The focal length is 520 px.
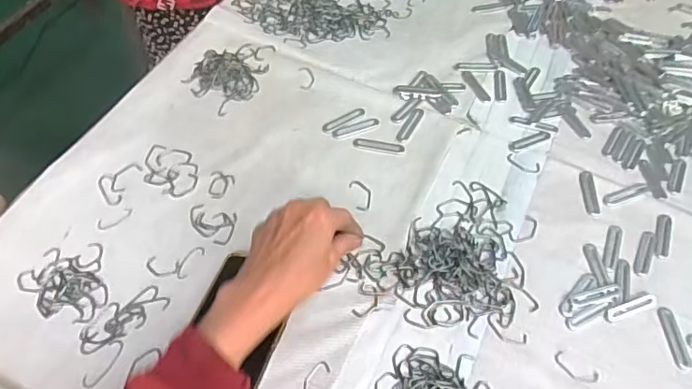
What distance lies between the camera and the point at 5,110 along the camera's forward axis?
5.300 ft

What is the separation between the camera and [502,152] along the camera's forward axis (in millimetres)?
616

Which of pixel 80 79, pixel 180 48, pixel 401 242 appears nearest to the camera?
pixel 401 242

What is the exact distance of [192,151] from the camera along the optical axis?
58.2 centimetres

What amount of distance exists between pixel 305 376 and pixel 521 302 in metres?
0.217

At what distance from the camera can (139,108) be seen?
0.614 meters

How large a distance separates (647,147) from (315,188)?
1.334 ft

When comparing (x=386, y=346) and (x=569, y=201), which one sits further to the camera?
(x=569, y=201)

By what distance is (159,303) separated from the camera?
47.7 cm

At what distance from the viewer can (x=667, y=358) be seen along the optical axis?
486 millimetres

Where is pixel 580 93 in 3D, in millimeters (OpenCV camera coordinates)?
(305, -132, 683)

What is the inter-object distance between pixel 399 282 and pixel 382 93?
0.259m

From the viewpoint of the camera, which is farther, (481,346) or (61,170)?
(61,170)

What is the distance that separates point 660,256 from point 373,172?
313 mm

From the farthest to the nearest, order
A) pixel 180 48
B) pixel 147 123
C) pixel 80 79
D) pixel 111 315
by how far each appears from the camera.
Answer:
pixel 80 79, pixel 180 48, pixel 147 123, pixel 111 315

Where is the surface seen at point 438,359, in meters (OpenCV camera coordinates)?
(0.082, 0.146, 0.465)

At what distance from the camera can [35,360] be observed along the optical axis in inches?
17.29

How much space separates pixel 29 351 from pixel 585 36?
2.528 feet

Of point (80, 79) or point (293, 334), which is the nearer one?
point (293, 334)

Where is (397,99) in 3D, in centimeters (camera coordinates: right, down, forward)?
(6.5, -11.8, 65.3)

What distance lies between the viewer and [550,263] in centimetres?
53.2

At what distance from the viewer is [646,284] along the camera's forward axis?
1.727 ft

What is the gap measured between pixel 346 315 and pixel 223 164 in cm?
21.7
